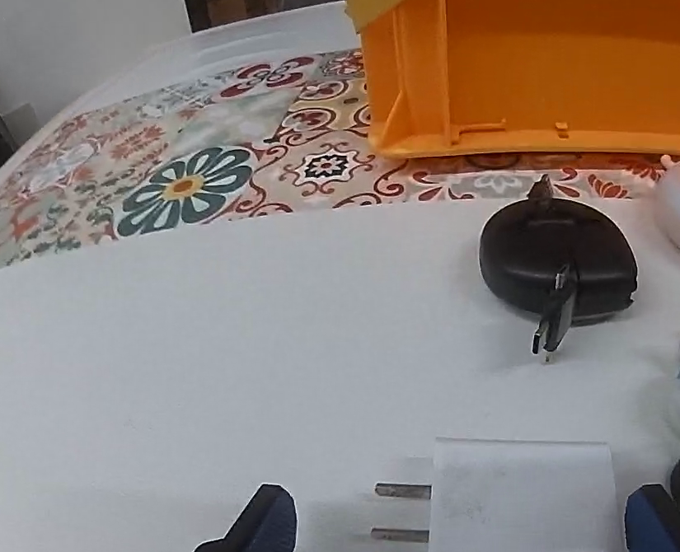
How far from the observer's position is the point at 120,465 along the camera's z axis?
0.16m

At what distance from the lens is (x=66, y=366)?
0.21m

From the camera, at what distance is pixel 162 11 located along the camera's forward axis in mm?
1490

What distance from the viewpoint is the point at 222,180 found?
0.30m

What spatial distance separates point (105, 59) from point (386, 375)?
1.91 meters

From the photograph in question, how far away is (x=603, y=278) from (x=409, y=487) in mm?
93

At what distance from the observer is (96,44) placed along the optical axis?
1.57 m

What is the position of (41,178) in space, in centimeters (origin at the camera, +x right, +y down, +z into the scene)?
(-28.6, -10.1, 41.5)

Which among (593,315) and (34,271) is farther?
(34,271)

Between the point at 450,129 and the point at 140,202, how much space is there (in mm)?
195

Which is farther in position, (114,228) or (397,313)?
(114,228)

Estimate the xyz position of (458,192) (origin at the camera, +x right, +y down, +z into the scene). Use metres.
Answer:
(0.057, -0.042, 0.242)

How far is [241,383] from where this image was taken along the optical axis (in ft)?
0.58

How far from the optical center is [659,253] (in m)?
0.19

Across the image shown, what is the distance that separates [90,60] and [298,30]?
144.8 cm

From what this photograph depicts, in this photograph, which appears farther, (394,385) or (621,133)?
(621,133)

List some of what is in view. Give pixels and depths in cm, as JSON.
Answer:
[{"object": "patterned runner", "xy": [175, 170], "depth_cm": 32.9}, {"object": "table", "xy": [138, 376], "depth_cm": 19.3}, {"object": "white charger plug", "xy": [519, 509], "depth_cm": 10.2}]

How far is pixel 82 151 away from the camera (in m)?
0.43
